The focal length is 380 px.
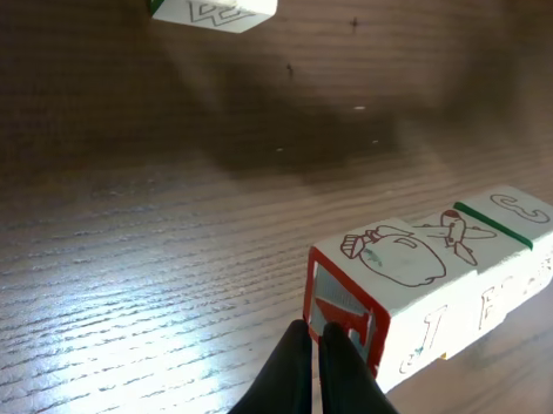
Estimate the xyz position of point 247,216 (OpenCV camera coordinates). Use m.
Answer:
(-0.011, 0.004, 0.152)

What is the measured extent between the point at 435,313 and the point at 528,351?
0.272m

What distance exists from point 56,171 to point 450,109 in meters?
0.178

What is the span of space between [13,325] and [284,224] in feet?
0.312

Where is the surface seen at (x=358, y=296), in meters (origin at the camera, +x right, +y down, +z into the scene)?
(0.018, 0.020, 0.083)

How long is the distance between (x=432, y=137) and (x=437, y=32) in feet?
0.170

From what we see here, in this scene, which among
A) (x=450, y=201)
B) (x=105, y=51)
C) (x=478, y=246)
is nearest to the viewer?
(x=478, y=246)

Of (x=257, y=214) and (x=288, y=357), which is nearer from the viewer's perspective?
(x=288, y=357)

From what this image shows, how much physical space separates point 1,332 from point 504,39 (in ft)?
0.865

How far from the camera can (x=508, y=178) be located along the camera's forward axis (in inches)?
9.00

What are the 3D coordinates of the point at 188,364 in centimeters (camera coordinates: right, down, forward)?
(-3.4, 6.1, 15.1)

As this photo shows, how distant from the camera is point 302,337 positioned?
0.271 feet

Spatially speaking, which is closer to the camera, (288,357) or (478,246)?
(288,357)

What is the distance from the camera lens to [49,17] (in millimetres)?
114

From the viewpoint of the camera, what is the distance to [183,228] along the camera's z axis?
0.141 metres

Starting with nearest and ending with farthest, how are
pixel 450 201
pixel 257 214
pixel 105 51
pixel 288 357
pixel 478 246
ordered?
pixel 288 357 < pixel 478 246 < pixel 105 51 < pixel 257 214 < pixel 450 201

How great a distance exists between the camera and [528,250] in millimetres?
101

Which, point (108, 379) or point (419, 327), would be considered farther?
point (108, 379)

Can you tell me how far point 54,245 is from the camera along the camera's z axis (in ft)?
0.409

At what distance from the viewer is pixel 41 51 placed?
11.4cm

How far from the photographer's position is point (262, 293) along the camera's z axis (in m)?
0.161

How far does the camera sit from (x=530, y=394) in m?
0.296

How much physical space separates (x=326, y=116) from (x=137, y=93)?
7.4 cm
